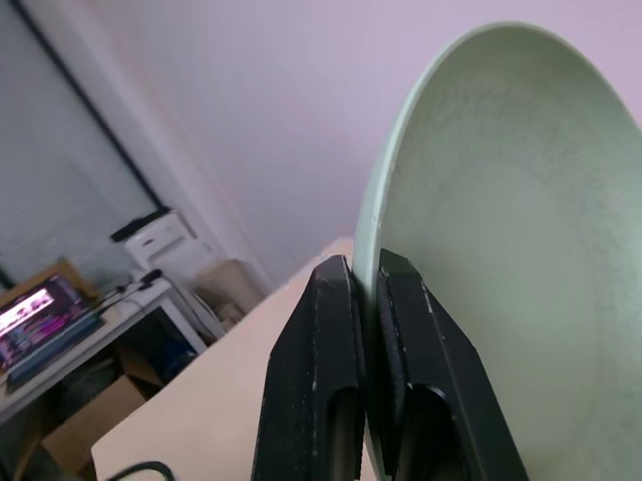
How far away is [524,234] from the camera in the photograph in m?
0.15

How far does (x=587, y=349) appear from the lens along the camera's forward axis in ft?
0.53

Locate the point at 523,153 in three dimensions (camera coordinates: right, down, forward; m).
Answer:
(0.083, -0.035, 0.157)

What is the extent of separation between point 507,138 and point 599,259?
7.4 centimetres

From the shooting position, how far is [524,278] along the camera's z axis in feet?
0.50

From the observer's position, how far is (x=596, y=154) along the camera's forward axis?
17.1 centimetres

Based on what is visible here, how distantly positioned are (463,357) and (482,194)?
92 millimetres

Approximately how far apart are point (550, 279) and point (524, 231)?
2.4 centimetres

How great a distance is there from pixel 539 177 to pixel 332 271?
127mm

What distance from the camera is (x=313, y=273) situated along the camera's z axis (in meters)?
0.08

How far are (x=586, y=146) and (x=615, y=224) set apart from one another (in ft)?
0.12

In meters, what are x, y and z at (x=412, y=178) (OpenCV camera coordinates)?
(0.029, -0.018, 0.118)

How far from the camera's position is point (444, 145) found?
0.421 feet

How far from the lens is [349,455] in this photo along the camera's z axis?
63 millimetres

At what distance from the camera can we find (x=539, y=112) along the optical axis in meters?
0.16

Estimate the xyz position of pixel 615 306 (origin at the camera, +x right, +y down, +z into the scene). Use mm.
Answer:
(129, 28, 169)

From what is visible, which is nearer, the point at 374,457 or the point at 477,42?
the point at 374,457

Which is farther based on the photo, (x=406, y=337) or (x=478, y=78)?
(x=478, y=78)

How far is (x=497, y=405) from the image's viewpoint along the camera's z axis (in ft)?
0.20

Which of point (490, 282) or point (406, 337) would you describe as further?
point (490, 282)
